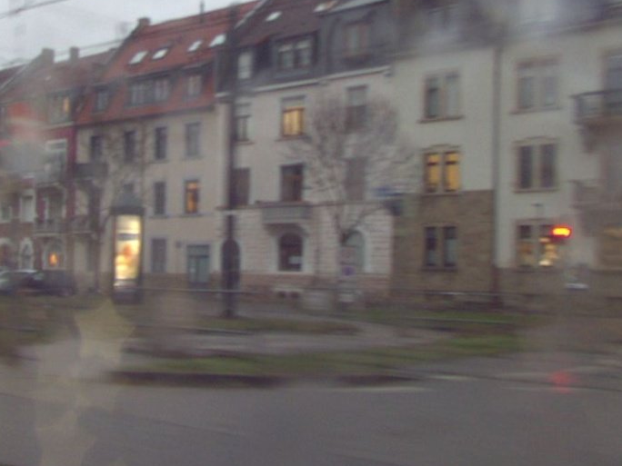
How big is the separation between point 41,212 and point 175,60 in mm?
13848

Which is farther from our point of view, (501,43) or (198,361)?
(501,43)

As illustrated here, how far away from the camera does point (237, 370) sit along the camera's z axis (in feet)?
34.2

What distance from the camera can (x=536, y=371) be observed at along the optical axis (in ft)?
39.6

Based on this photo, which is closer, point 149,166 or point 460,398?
point 460,398

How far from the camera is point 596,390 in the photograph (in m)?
10.2

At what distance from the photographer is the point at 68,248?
5799 centimetres

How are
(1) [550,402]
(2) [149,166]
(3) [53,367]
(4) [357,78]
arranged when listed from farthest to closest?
(2) [149,166], (4) [357,78], (3) [53,367], (1) [550,402]

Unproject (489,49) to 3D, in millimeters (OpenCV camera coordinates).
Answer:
(7690, -7886, 42507)

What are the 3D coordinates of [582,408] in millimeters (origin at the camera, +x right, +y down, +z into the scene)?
(2493, 1609, 9182)

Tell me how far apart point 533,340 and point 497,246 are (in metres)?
25.1

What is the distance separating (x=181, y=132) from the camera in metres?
53.0

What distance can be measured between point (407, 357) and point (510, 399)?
384cm

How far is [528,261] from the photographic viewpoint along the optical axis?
4166 centimetres

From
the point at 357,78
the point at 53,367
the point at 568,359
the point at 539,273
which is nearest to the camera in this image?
the point at 53,367

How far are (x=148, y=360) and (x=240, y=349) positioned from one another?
2003mm

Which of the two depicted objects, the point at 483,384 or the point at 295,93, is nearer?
the point at 483,384

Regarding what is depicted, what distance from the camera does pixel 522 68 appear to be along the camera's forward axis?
138 feet

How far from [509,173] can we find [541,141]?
71.8 inches

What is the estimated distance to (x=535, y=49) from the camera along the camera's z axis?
1639 inches

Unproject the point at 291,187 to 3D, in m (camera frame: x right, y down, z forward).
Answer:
(-1.14, -2.36, 48.95)

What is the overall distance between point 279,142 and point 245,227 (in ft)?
16.1

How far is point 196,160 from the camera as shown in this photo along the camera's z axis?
171 feet
